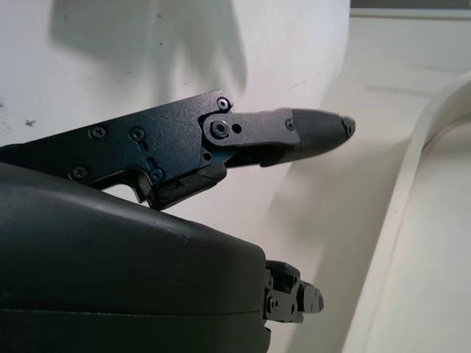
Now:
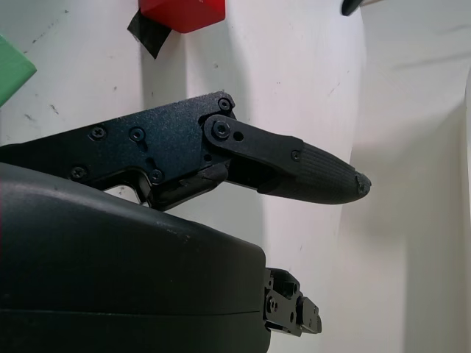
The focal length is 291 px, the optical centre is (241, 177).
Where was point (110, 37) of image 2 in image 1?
out of view
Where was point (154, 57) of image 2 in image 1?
out of view
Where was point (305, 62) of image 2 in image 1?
[273, 50]
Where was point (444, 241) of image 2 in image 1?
[346, 260]
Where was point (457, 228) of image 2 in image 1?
[361, 252]
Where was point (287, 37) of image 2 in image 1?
[260, 18]
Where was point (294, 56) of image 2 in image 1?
[262, 41]
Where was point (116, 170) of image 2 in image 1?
on the gripper
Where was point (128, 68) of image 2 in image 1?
out of view
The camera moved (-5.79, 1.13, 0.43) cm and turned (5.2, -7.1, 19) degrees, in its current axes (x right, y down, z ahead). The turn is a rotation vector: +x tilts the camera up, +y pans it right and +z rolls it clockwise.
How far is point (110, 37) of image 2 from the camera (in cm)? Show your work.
In image 1: out of view, so can't triangulate
Depth ≈ 20.2 cm
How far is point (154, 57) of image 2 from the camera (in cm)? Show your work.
In image 1: out of view, so can't triangulate
Depth ≈ 23.4 cm
